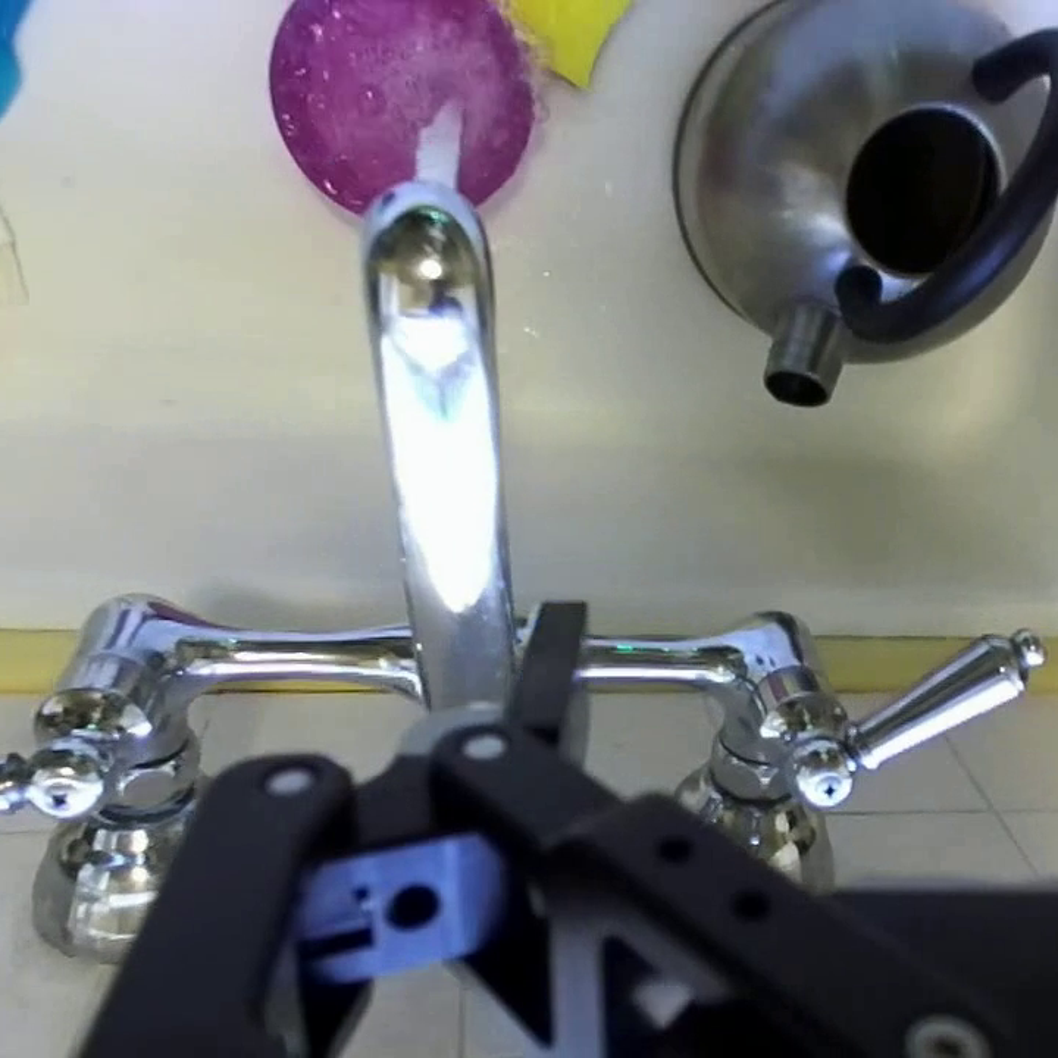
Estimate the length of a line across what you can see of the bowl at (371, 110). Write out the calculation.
Physical size ≈ 12.7 cm
Opposite edges: (272, 108), (535, 108)
Size in pixels = 535 - 272 = 263 px
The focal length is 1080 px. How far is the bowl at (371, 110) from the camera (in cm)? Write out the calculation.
Depth = focal length * physical size / size in pixels = 1080 * 12.7 / 263 = 52.2 cm
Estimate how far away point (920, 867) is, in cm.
42.3
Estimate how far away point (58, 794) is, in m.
0.273
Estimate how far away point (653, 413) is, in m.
0.637
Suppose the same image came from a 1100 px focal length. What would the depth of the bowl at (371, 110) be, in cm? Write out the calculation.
Depth = focal length * physical size / size in pixels = 1100 * 12.7 / 263 = 53.1 cm
